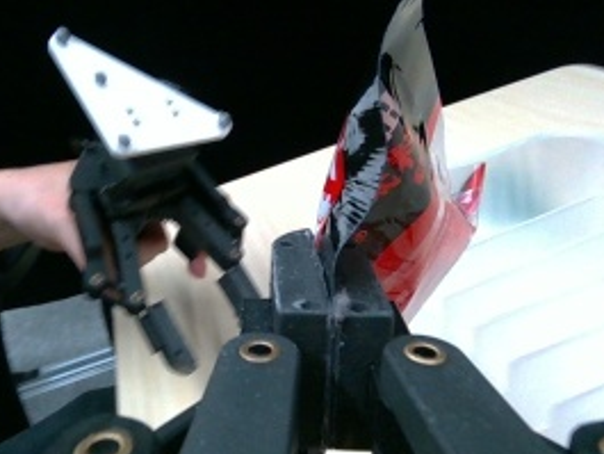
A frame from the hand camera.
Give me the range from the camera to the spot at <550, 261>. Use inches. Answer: 10.7
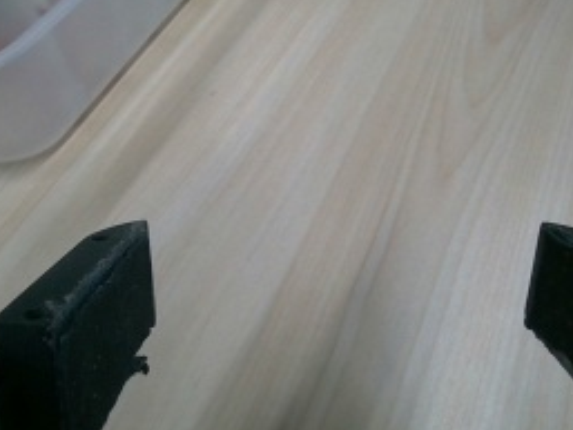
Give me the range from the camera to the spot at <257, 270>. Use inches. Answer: 6.2
